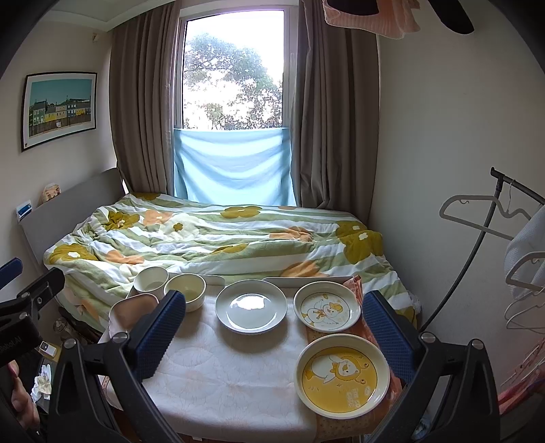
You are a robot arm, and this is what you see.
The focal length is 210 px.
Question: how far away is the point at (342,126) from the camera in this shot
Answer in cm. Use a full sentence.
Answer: The point at (342,126) has a depth from the camera of 124.4 centimetres.

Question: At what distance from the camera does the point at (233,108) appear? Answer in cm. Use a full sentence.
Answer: The range from the camera to the point at (233,108) is 143.1 centimetres.

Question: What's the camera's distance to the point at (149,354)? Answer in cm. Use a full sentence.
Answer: From the lens, the point at (149,354) is about 6.6 centimetres away.

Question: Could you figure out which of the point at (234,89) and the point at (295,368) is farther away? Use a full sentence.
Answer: Comparing how far the point at (234,89) and the point at (295,368) are from the camera, the farther is the point at (234,89).

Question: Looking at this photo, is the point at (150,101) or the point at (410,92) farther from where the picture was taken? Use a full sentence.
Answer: Between the point at (410,92) and the point at (150,101), the one that lies farther from the camera is the point at (150,101).

